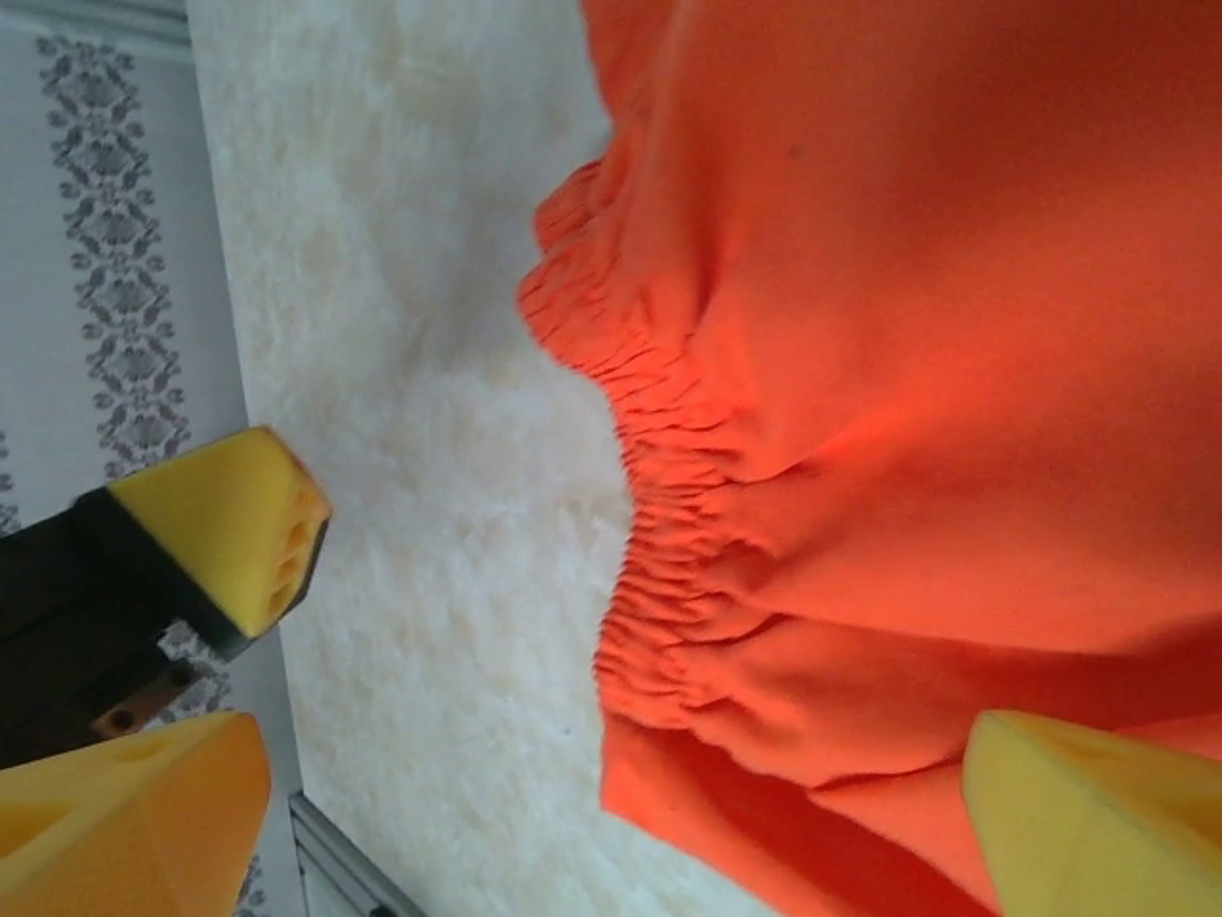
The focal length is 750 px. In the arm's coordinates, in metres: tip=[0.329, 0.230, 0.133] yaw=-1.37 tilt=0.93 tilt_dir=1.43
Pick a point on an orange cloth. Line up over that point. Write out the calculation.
Orange cloth: at (881, 272)
Where the gripper would land: (933, 607)
Error right in the image ≈ -0.009 m
Error up in the image ≈ 0.061 m
Image right, in the arm's axes = (cos(yaw), sin(yaw)) = (cos(-1.37), sin(-1.37)) = (0.199, -0.980)
Image up, in the arm's axes = (-sin(yaw), cos(yaw)) = (0.980, 0.199)
Move = error right × image right + error up × image up = -0.009 × (0.199, -0.980) + 0.061 × (0.980, 0.199) = (0.058, 0.021) m
New position = tip + move = (0.329, 0.230) + (0.058, 0.021) = (0.387, 0.251) m
Distance to move = √(0.058² + 0.021²) = 0.062 m
Lined up already (within 0.02 m)? 0.062 ≥ 0.02, so no
